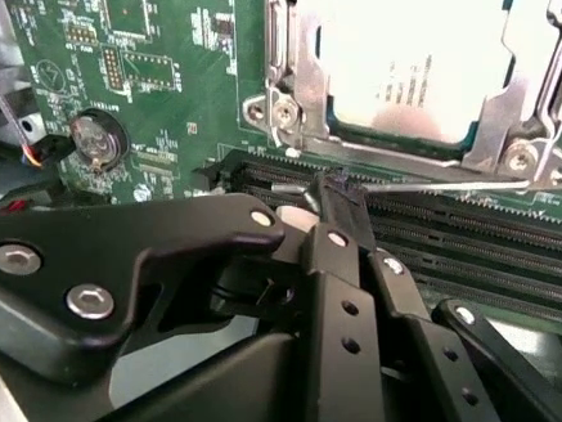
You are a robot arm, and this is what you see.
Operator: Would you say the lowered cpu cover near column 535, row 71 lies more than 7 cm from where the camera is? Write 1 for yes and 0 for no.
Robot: 1
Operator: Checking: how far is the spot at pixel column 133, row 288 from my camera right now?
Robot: 7.8 cm
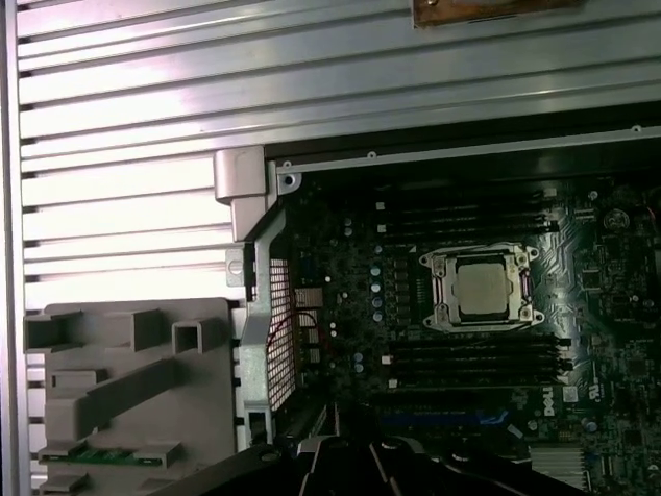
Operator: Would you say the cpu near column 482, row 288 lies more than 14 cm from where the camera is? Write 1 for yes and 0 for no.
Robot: 1
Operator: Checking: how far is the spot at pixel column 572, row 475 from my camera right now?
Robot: 33.2 cm
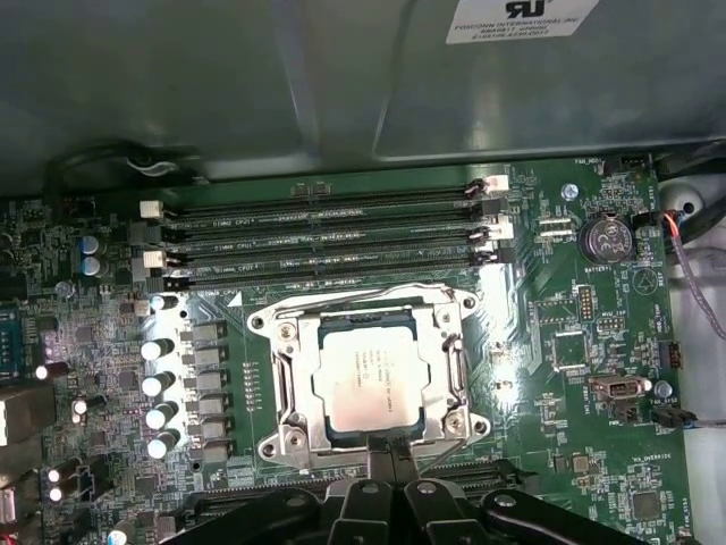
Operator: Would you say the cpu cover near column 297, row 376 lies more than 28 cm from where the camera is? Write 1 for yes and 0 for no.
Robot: 0
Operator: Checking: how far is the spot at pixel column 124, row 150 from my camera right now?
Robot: 15.6 cm
